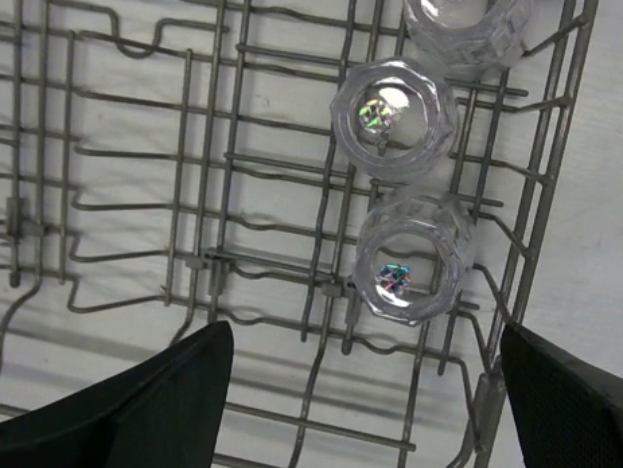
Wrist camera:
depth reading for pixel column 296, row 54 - 28.8 centimeters.
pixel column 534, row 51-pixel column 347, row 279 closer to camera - Pixel column 534, row 51.
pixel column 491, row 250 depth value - 28.6 centimeters.
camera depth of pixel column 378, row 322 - 30.8 centimeters.
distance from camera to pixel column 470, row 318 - 29.3 centimeters.
